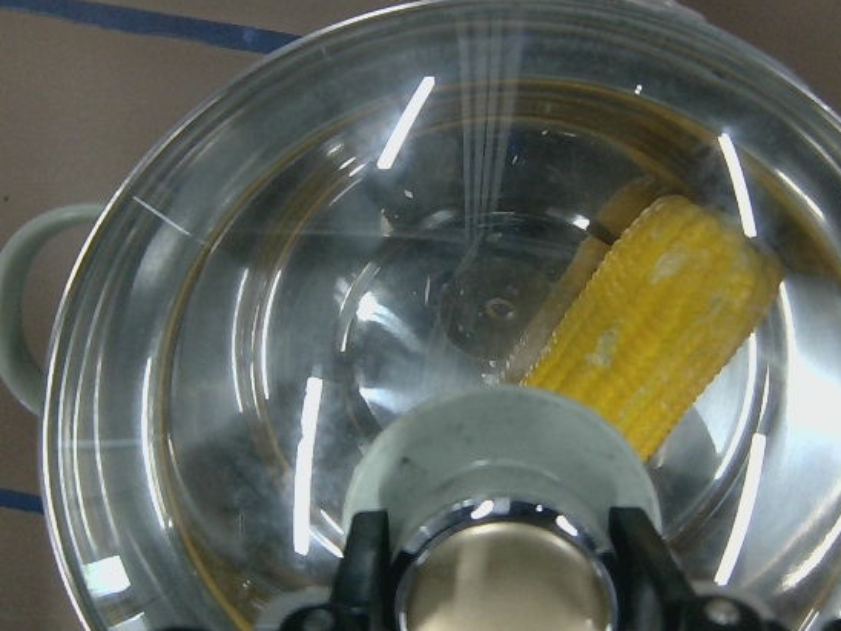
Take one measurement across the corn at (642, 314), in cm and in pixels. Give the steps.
Physical size ≈ 5.0 cm
Endpoints: (591, 278), (720, 369)
Size in pixels = √((720 − 591)² + (369 − 278)²) = 158 px
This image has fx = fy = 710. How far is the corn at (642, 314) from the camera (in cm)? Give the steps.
Distance = focal length × physical size ÷ size in pixels = 710 × 5.0 ÷ 158 = 22.5 cm
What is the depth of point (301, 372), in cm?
25.7
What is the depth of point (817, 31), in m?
0.289
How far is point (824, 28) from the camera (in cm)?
28.9
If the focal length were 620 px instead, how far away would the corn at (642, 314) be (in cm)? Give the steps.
Distance = focal length × physical size ÷ size in pixels = 620 × 5.0 ÷ 158 = 19.6 cm
